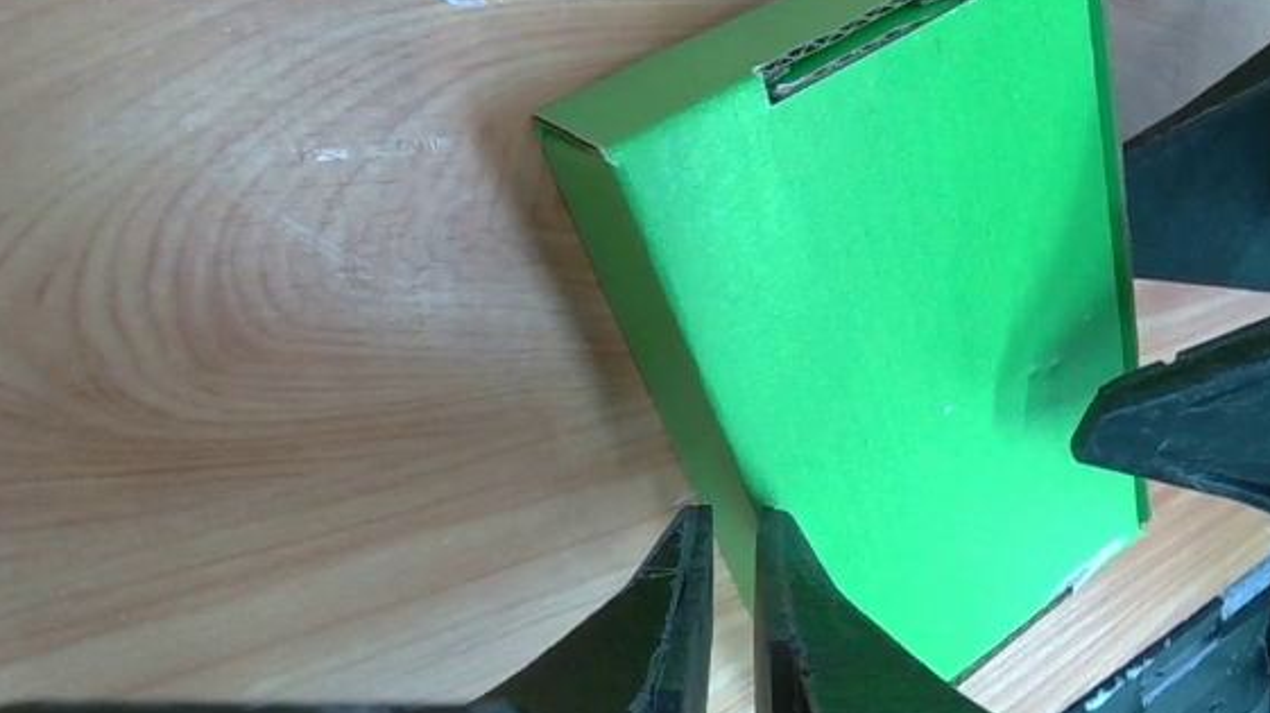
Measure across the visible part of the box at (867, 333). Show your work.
Real size ≈ 8.4 cm
Edge pixels: (666, 425), (1121, 218)
Apparent size = sqrt((1121 - 666)^2 + (425 - 218)^2) = 500 px
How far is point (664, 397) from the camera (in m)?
0.15
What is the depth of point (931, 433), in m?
0.16
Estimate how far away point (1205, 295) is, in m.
0.28
